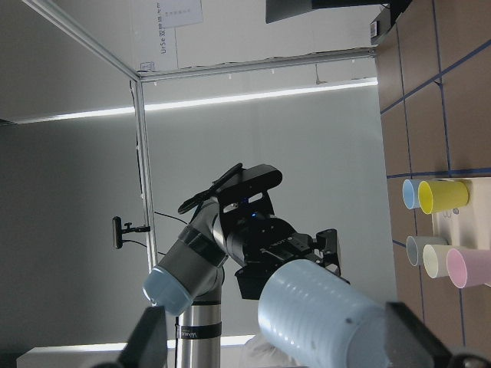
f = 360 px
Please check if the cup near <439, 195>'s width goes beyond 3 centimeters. yep
